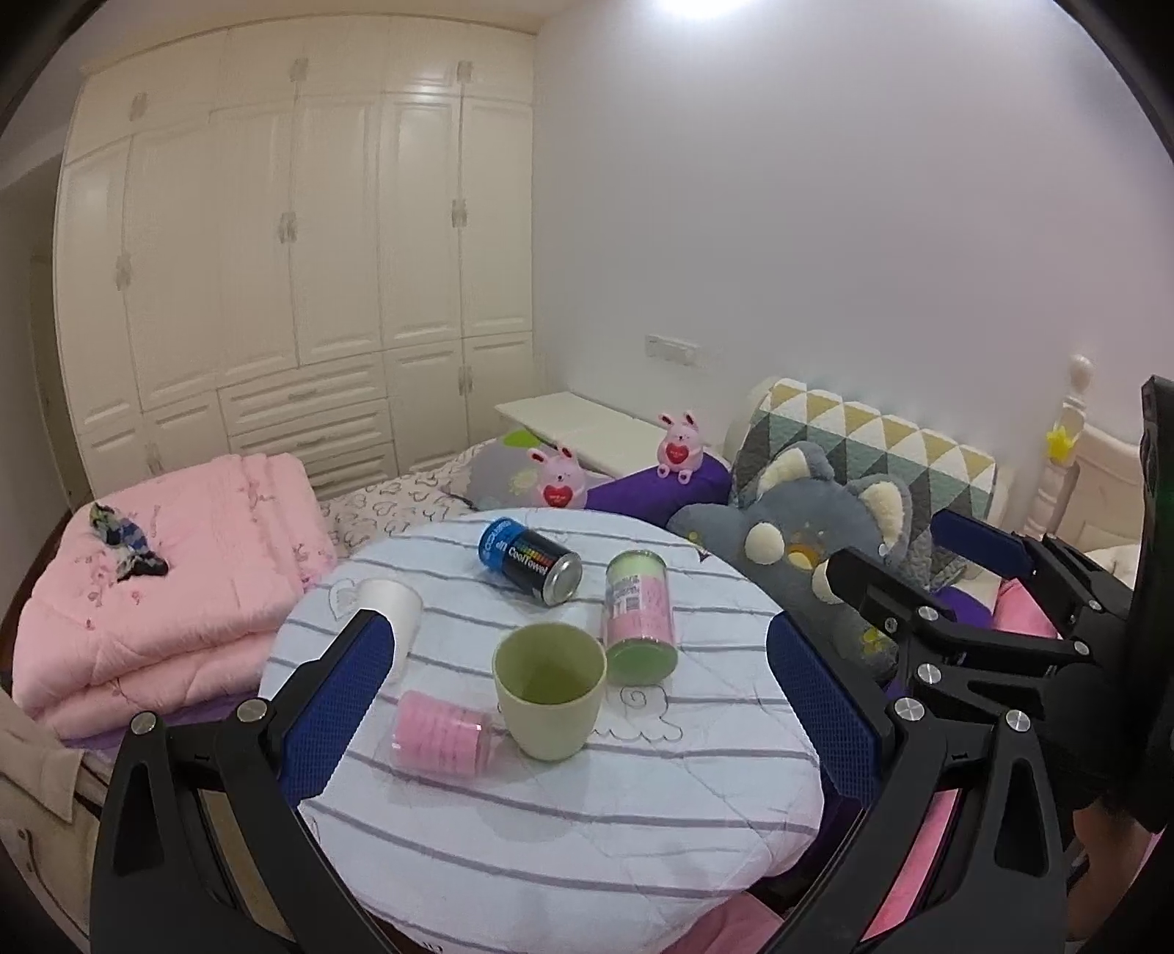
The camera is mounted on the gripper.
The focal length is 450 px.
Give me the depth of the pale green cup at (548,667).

~33.9 cm

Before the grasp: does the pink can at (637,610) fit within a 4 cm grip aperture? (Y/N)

N

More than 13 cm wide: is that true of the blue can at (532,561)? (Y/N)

N

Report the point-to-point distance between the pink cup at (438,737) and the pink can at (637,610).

~20.3 cm

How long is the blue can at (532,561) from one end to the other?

~12.4 cm

